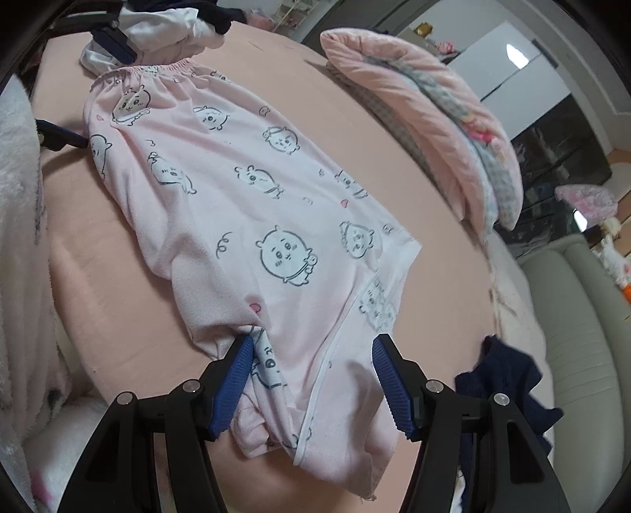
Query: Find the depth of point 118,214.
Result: 11.1 centimeters
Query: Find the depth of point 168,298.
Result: 11.5 centimeters
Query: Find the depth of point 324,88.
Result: 54.7 centimeters
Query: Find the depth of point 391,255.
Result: 23.8 centimeters
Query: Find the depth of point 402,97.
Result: 58.7 centimeters
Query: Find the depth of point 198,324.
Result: 10.4 centimeters
